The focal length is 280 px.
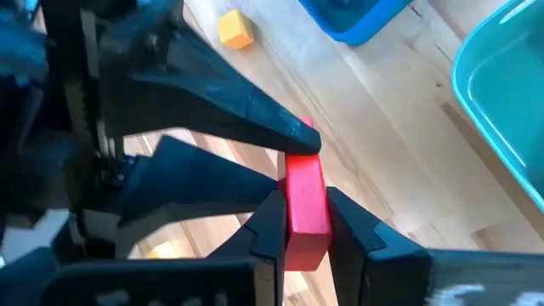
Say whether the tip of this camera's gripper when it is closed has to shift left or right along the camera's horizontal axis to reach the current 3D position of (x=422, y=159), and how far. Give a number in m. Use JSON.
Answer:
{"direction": "right", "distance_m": 0.125}

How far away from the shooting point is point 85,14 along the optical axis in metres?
0.075

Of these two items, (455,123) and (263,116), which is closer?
(263,116)

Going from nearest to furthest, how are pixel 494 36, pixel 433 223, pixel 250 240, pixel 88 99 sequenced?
pixel 250 240
pixel 88 99
pixel 494 36
pixel 433 223

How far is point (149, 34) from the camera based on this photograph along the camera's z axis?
88 mm

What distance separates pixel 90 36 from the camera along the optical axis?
0.257 feet

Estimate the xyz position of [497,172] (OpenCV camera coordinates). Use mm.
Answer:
(188, 15, 233)

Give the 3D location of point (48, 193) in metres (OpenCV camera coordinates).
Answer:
(-0.078, 0.013, 0.093)

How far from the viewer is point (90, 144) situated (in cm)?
9.9

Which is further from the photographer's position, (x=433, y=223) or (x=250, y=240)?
(x=433, y=223)

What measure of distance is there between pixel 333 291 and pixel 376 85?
22.7cm

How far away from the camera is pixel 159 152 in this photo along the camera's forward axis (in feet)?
0.435

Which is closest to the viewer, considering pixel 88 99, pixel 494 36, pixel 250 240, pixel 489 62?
pixel 250 240

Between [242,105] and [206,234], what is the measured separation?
0.320m

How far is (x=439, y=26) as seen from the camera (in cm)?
24.2

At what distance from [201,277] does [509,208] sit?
0.287 metres

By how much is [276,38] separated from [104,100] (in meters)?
0.255

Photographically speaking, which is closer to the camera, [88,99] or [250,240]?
[250,240]

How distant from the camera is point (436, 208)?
25.5 centimetres

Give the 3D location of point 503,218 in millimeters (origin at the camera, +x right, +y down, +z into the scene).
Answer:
(194, 55, 234)

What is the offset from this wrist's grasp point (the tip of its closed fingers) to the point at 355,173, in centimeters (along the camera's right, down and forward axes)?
(7.0, 0.1, 17.5)

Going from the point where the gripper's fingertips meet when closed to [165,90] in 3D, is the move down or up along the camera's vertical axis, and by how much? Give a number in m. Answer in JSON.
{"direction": "up", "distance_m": 0.038}

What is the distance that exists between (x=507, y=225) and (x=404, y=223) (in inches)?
3.18

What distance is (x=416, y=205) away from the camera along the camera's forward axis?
262 mm

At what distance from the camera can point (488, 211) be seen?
23.8 cm

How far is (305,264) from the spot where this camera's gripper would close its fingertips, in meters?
0.026

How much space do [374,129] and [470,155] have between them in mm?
84
